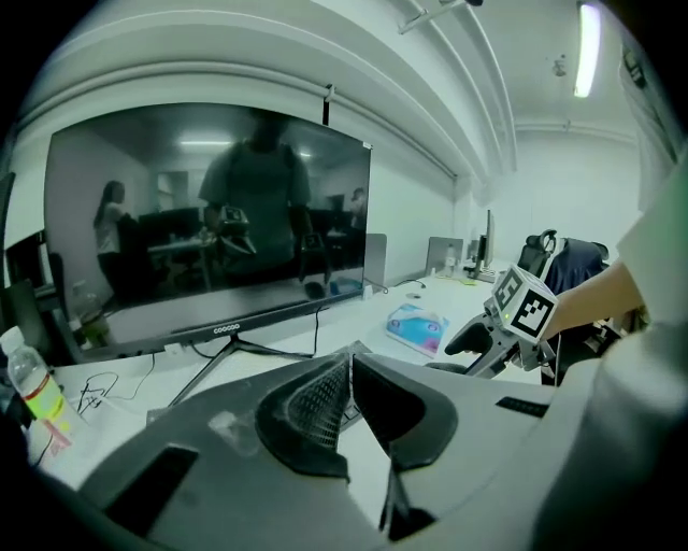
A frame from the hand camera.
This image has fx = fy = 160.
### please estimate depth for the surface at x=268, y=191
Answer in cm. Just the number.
21.9

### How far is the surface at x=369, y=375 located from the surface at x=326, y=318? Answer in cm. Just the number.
40.5

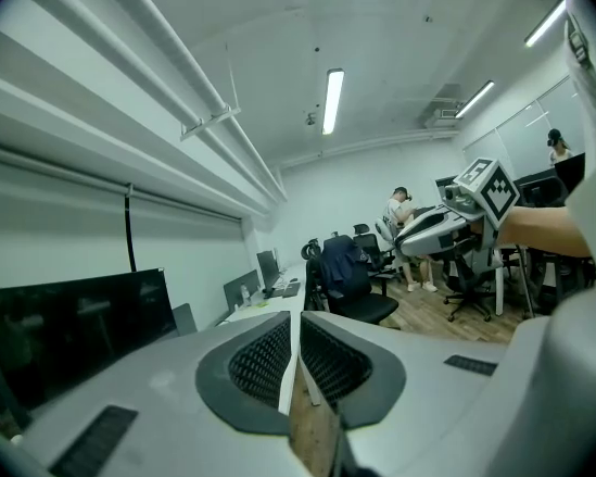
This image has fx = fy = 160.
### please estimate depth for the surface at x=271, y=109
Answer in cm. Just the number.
216.4

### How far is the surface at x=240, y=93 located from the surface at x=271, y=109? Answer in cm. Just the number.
58.1

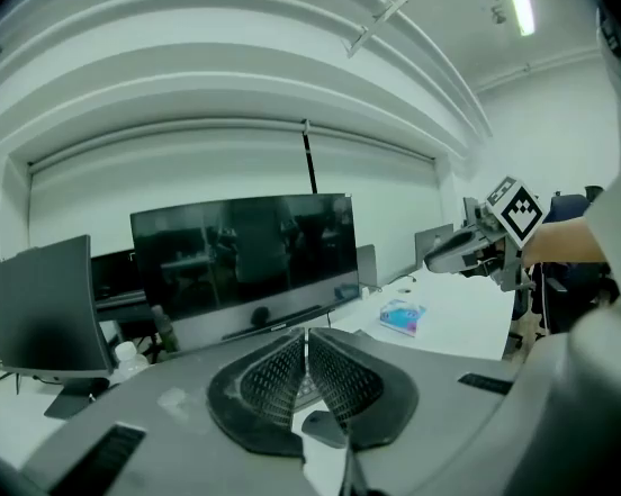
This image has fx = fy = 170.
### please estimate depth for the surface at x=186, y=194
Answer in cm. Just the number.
65.1

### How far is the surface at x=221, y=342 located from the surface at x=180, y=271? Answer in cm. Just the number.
20.8

